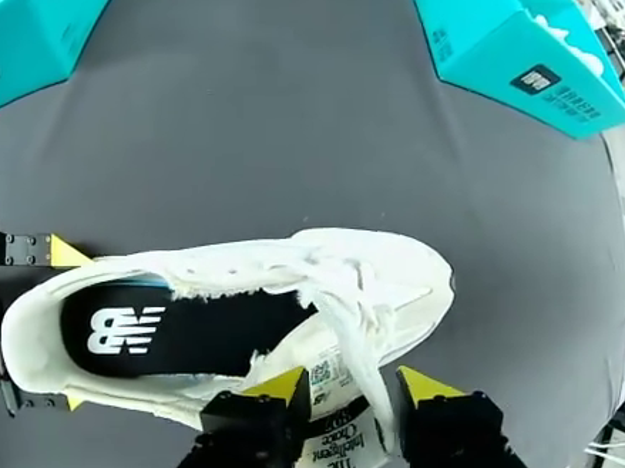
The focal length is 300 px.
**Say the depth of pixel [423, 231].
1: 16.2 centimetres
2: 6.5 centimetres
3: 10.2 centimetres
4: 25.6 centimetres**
4: 25.6 centimetres

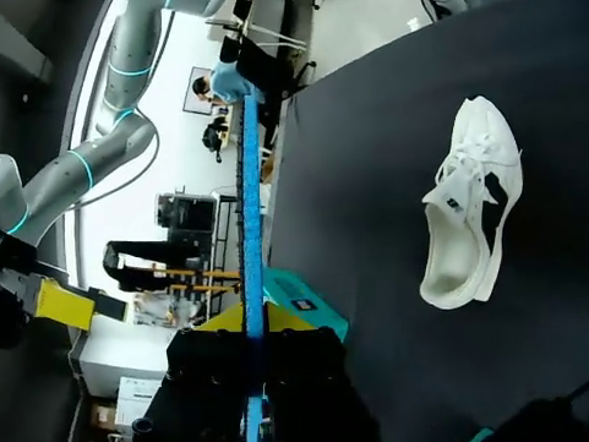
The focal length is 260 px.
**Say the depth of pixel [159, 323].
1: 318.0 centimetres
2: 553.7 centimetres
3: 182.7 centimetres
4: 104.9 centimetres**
1: 318.0 centimetres

